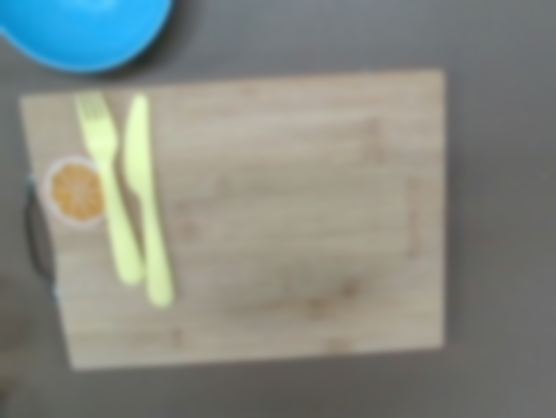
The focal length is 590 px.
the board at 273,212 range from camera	479 millimetres.
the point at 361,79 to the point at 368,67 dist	17 millimetres.
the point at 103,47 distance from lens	433 millimetres.
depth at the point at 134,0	439 millimetres.
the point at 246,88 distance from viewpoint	456 millimetres.
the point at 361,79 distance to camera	452 millimetres.
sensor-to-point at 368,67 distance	462 millimetres.
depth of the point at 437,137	460 millimetres.
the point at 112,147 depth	463 millimetres.
